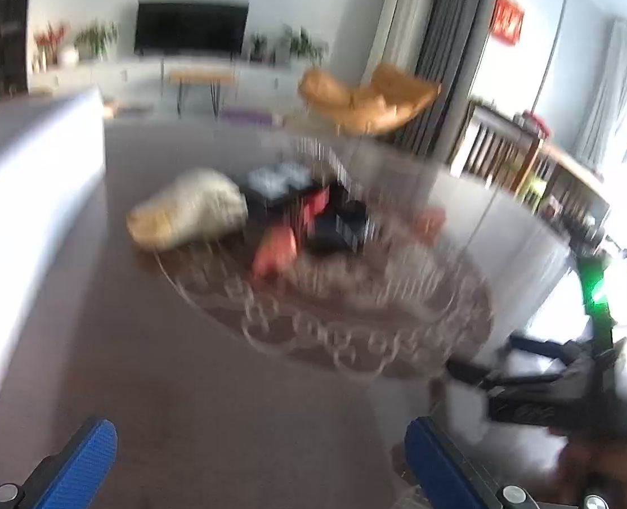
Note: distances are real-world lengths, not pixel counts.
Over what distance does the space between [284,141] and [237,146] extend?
3.62 inches

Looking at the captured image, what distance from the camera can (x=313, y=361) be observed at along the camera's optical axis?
205 mm

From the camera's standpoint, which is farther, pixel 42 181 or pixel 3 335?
pixel 42 181

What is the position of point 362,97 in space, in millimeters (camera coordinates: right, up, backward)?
(349, 1053, -2145)

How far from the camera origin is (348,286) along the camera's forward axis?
0.896ft

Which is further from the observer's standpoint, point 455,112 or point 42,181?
point 455,112

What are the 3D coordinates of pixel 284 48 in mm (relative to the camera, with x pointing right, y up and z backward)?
(-162, 1695, -2467)

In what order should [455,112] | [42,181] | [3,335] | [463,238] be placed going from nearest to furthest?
1. [3,335]
2. [42,181]
3. [463,238]
4. [455,112]

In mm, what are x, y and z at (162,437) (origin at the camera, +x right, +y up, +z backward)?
(-72, -88, -140)

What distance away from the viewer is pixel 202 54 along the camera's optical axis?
93.46 inches

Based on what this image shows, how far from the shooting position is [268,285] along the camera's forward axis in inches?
9.89

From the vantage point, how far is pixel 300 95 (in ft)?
6.887

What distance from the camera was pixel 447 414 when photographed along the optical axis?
195 mm

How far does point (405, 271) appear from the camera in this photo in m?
0.312

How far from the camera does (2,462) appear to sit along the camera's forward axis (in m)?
0.095

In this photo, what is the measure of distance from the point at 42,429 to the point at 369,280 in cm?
25.6

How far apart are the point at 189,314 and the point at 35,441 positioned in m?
0.127

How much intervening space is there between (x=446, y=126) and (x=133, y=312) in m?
2.511

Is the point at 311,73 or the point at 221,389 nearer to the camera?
the point at 221,389

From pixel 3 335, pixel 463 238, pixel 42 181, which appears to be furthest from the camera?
pixel 463 238

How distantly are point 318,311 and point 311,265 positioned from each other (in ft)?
0.165

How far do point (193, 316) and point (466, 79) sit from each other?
2.530 metres

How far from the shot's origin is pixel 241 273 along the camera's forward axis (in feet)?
0.841
